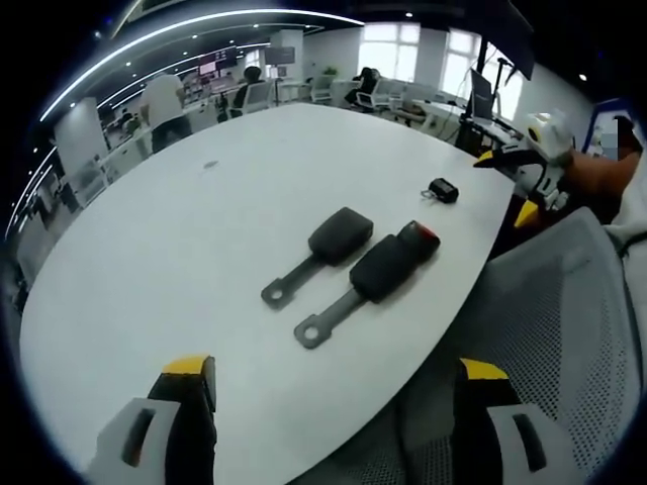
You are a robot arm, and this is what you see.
[INFO] depth order pixel 382,378 vs pixel 313,174 - farther: pixel 313,174
[INFO] d(pixel 404,201, pixel 382,378): 10.6 in
[INFO] far object pixel 316,166 vs pixel 404,201: pixel 316,166
